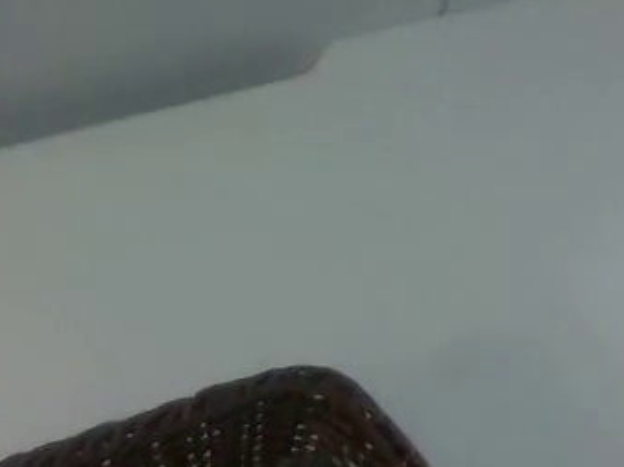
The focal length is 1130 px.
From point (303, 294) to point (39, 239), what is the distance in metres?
0.15

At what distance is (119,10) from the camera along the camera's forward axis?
71.0 cm

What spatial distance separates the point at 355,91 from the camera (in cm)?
80.9

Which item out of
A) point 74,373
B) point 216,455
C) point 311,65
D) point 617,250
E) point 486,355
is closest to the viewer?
point 216,455

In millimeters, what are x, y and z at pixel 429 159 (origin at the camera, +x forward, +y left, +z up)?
(760, -78, 49)

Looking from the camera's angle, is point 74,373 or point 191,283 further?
point 191,283

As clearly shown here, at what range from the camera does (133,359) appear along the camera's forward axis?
0.58 m

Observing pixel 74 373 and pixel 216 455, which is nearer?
pixel 216 455

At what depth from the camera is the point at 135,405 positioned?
1.820 ft

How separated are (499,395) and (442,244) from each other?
121 mm

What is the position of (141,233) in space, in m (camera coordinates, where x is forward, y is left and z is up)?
(0.653, 0.099, 0.000)

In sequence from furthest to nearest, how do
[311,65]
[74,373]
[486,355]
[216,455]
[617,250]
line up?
[311,65] → [617,250] → [486,355] → [74,373] → [216,455]

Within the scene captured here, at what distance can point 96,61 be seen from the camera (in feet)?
2.39

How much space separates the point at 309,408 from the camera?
19.43 inches

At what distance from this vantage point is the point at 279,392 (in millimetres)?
487

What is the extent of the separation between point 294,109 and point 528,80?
0.20 meters

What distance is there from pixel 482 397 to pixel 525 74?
34.4 cm

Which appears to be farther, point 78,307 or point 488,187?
point 488,187

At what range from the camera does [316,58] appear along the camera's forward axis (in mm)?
851

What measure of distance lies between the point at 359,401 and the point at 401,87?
381 mm

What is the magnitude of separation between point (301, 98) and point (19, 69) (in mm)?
200

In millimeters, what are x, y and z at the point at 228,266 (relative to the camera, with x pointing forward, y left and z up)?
(644, 48, -19)

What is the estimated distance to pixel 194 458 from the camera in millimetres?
474
